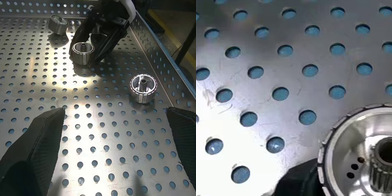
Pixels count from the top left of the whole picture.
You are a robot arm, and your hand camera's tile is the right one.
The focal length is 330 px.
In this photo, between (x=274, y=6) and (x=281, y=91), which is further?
(x=274, y=6)

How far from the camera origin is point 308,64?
13.7cm

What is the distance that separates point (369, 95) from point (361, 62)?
0.055 feet

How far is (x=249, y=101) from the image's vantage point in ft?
0.429

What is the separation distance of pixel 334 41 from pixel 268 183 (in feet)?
0.220

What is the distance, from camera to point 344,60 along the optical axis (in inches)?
5.33

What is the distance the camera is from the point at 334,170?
0.087 m

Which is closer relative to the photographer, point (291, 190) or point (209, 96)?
point (291, 190)

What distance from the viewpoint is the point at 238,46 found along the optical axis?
149mm

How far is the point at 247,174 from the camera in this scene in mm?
114

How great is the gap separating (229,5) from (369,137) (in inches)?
4.09

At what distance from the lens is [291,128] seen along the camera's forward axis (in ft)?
0.396

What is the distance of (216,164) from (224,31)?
0.065m

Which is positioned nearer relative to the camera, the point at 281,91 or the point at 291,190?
the point at 291,190

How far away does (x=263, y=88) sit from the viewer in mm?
133

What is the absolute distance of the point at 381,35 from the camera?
0.140 meters

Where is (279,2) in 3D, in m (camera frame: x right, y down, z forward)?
(-0.006, -0.044, 0.162)

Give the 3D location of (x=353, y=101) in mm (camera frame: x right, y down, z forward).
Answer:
(23, 1, 123)

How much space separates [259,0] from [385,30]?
6.2 centimetres

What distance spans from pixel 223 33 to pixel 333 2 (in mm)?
52

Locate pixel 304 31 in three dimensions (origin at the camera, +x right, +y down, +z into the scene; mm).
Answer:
(5, -28, 148)

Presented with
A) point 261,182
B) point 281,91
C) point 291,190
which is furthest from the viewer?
point 281,91

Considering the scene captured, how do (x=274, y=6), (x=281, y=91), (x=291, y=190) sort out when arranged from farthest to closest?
(x=274, y=6), (x=281, y=91), (x=291, y=190)
